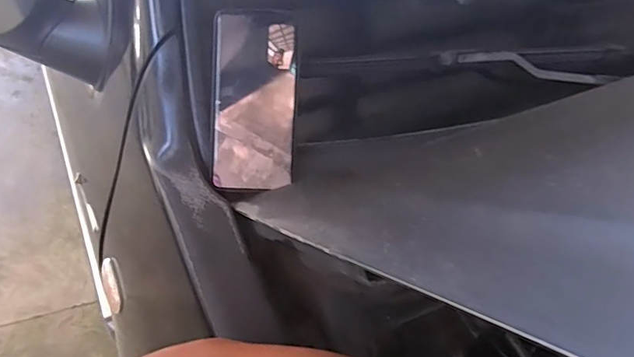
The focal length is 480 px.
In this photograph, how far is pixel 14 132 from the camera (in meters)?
1.662

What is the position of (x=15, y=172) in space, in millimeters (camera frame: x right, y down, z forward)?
(-1056, -18, 1571)

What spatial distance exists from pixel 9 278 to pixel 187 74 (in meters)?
1.329

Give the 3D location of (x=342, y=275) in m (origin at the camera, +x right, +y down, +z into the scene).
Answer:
(0.020, 0.086, 0.452)

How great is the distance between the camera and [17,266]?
55.60 inches

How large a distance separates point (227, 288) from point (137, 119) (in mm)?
185

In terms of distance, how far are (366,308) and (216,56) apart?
261 millimetres

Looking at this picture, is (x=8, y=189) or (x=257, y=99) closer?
(x=257, y=99)

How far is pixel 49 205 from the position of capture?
1520 millimetres

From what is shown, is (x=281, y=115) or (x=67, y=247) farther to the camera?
(x=67, y=247)

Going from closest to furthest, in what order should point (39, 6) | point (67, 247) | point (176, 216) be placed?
point (176, 216) < point (39, 6) < point (67, 247)

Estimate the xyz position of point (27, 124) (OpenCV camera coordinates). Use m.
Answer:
(-1.096, -0.202, 1.686)

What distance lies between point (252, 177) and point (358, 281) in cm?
13.2

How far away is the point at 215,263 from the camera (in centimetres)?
40.6

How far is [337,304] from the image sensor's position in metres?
0.447

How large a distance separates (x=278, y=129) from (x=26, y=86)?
5.960ft

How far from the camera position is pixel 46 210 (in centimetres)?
150.8

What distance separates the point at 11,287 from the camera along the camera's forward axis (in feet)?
4.559

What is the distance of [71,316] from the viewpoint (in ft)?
4.614

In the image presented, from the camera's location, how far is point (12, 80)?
180.0 centimetres

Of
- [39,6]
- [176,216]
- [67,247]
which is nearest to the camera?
[176,216]

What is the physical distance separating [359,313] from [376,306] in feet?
0.053

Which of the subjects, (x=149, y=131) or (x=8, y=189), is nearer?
(x=149, y=131)
